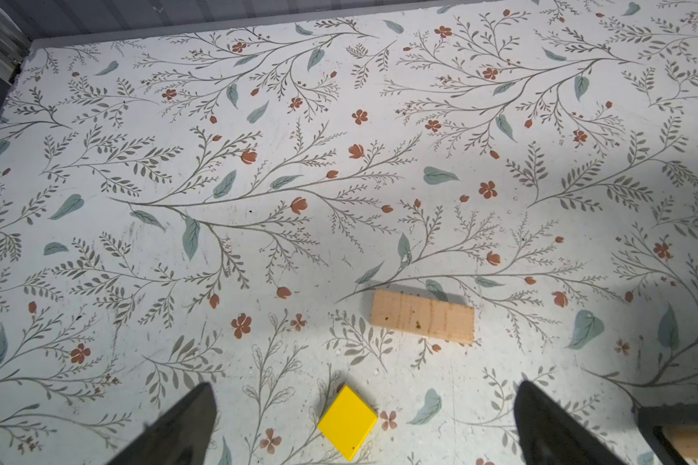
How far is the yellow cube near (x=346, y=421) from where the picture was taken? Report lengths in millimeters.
Its depth is about 202 mm.
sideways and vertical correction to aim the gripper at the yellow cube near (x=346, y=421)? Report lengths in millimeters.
The offset is 10 mm left and 111 mm down.
